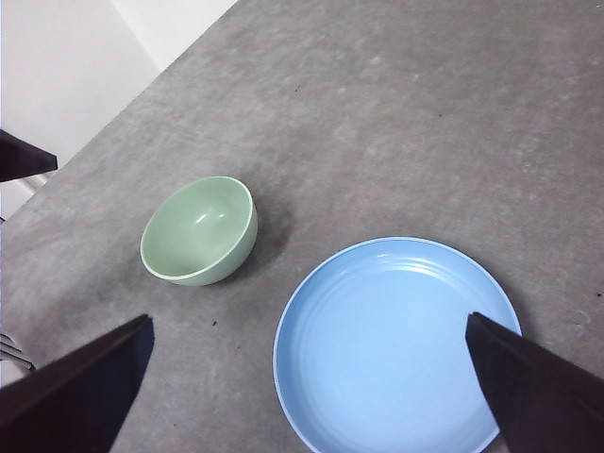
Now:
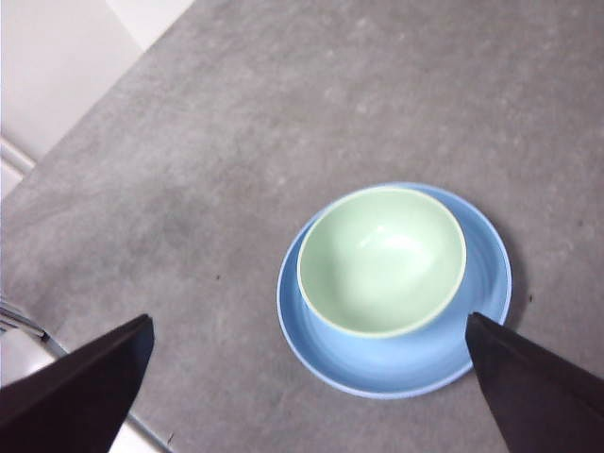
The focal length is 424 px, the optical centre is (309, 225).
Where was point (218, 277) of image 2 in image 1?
[215, 323]
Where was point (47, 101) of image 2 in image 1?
[60, 116]
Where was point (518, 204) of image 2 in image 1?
[532, 267]
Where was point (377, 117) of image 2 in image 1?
[387, 161]
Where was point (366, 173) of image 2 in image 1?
[373, 220]
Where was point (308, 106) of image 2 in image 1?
[317, 144]
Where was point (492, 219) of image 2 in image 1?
[504, 282]
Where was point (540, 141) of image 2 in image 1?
[557, 199]
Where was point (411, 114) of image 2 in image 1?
[422, 160]
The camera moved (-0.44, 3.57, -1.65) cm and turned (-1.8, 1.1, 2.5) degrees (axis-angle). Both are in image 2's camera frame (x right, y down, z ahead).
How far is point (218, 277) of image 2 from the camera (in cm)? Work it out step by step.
In image 1: (215, 323)
Lens distortion: small
Without the rotation = (215, 323) rotated by (1.8, -1.1, -2.5) degrees = (211, 314)
Shift in y = 314 - 277 = 37 px
Pixels from centre = 314 - 225 = 89 px
Depth = (focal length * move down - pixels from centre * move ahead) / shift = (424 * 3.57 - 89 * (-1.65)) / 37 = (1513.68 - (-146.85)) / 37 = 1660.53 / 37 = 44.9 cm
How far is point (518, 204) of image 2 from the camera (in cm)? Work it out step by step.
In image 1: (532, 267)
Lens distortion: small
Without the rotation = (532, 267) rotated by (1.8, -1.1, -2.5) degrees = (523, 244)
Shift in y = 244 - 204 = 40 px
Pixels from centre = 244 - 225 = 19 px
Depth = (focal length * move down - pixels from centre * move ahead) / shift = (424 * 3.57 - 19 * (-1.65)) / 40 = (1513.68 - (-31.35)) / 40 = 1545.03 / 40 = 38.6 cm
